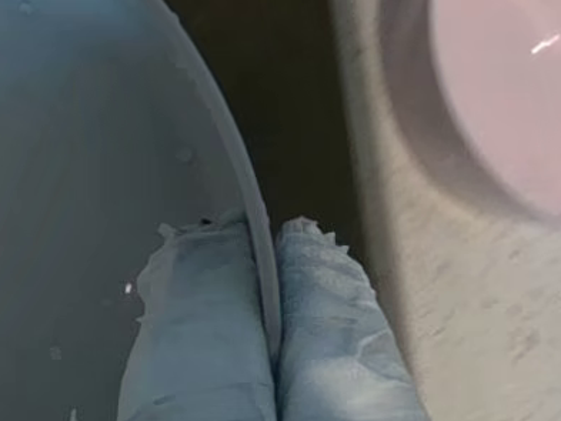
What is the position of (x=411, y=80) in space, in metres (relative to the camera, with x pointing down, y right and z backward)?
(-0.039, 0.039, -0.295)

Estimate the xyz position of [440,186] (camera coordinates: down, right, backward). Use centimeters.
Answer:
(-0.7, 5.1, -31.0)

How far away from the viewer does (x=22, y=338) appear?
0.595 feet

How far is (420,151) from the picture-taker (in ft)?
1.00

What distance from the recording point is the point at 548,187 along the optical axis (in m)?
0.32

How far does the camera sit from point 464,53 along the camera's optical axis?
32.1cm

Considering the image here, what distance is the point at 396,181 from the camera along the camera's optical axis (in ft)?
1.02

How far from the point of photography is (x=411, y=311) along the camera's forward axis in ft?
1.00

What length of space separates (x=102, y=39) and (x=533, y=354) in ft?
0.68

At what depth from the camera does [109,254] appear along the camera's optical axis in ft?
0.57

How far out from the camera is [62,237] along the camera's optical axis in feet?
0.58

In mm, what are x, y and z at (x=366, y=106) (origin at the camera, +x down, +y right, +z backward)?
(-34, 27, -314)

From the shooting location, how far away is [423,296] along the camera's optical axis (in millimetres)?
308

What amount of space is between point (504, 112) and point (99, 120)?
0.613 feet
